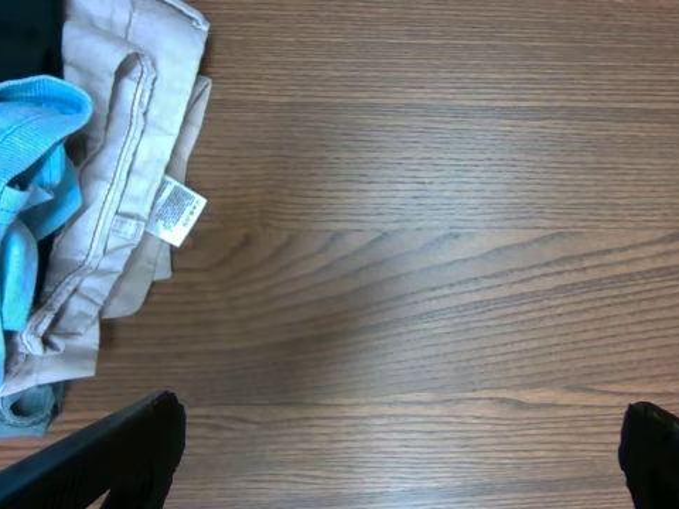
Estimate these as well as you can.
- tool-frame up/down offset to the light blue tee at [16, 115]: 4.2 cm up
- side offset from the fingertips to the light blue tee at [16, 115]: 15.9 cm left
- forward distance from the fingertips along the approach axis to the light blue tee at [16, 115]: 12.1 cm
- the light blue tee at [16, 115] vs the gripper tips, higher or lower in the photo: higher
